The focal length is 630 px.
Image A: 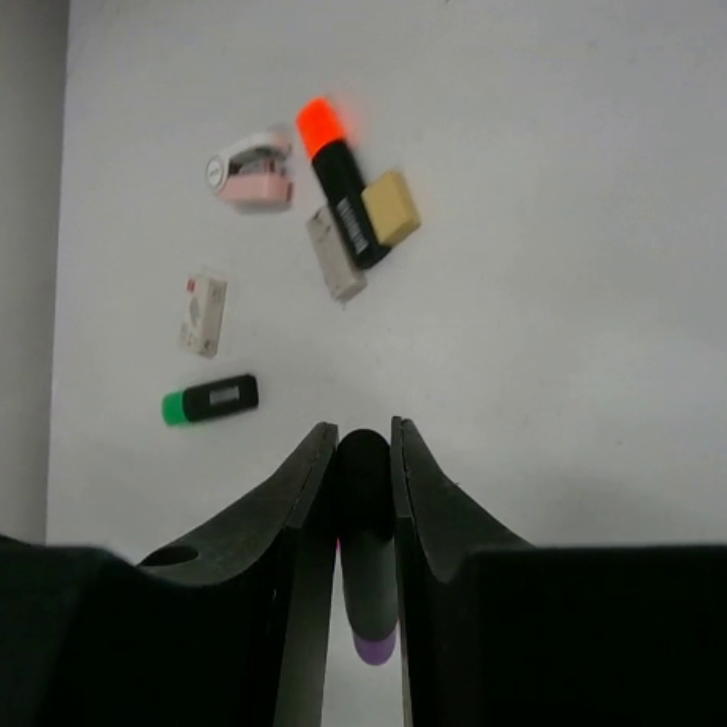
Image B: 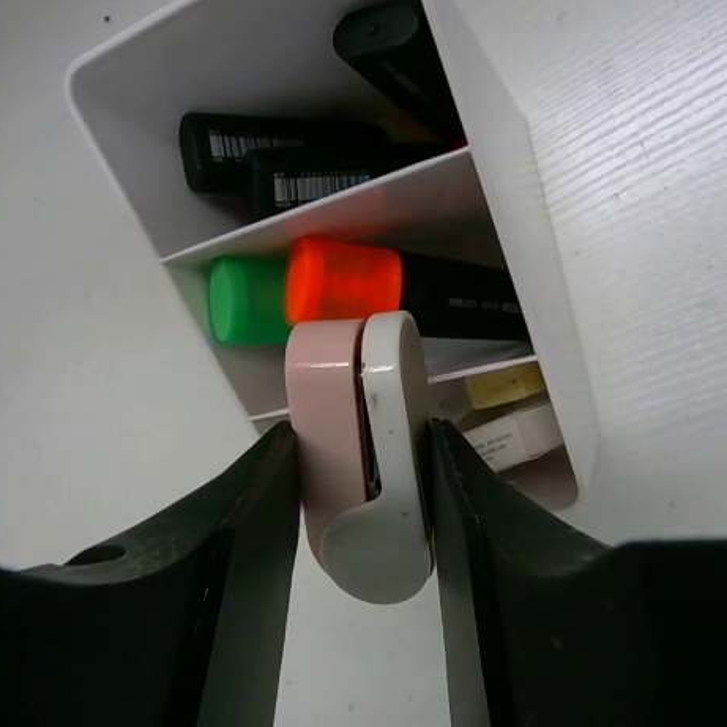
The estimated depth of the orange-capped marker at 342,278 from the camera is 0.183 m.
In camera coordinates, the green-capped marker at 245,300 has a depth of 0.180 m.
